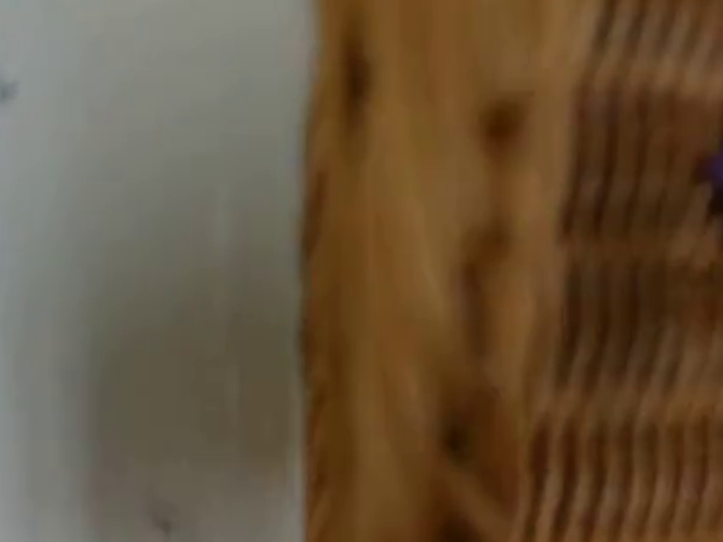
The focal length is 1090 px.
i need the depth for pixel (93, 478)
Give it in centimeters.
14.5 cm.
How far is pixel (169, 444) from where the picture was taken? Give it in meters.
0.149 m.
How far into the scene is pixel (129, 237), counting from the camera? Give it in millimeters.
144 mm.
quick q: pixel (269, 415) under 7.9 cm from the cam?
No.
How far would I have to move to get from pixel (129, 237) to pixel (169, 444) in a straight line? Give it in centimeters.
2.9 cm.
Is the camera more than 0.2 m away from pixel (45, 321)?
No.
